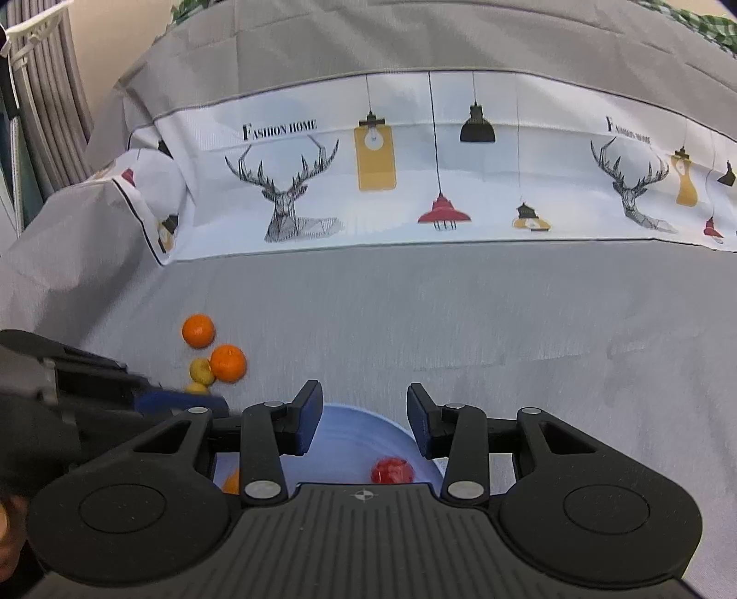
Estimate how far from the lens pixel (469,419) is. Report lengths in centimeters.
Depth: 8.9 centimetres.
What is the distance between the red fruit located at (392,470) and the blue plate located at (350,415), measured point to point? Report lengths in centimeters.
approx 5.9 centimetres
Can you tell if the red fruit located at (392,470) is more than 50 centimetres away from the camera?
no
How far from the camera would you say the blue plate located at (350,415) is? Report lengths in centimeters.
Somewhere near 26.6 centimetres.
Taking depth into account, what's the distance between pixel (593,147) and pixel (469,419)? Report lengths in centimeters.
It's about 58.6 centimetres.
